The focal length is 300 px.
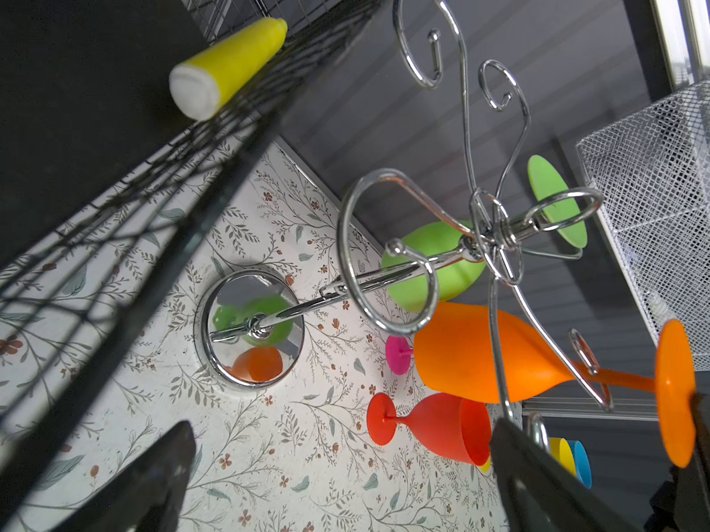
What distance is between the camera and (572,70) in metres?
0.366

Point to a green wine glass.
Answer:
[455,285]

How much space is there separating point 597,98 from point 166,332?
0.571 meters

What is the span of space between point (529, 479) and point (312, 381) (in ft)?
1.280

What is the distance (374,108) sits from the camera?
463 millimetres

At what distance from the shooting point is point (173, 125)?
0.099m

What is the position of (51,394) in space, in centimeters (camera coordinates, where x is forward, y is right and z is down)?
(24.8, -26.5, 10.5)

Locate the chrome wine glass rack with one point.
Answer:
(254, 326)

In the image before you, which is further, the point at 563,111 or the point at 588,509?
the point at 563,111

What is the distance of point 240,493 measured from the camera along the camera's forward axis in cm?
33.3

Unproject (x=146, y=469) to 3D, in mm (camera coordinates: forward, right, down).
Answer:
(70, -51, 46)

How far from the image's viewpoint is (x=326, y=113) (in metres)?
0.491

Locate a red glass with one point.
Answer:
(437, 426)

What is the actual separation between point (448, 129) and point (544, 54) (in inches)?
5.15

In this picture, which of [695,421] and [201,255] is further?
[201,255]

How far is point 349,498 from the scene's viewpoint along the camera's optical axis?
430mm

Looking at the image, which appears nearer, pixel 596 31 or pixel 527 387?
pixel 527 387

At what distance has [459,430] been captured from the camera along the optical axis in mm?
377

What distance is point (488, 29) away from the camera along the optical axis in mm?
360

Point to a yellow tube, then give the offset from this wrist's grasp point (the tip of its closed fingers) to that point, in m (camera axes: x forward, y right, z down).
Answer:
[230,64], offset (0.011, -0.040, -0.119)

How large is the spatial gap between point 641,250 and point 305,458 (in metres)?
0.482

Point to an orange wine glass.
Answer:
(469,352)
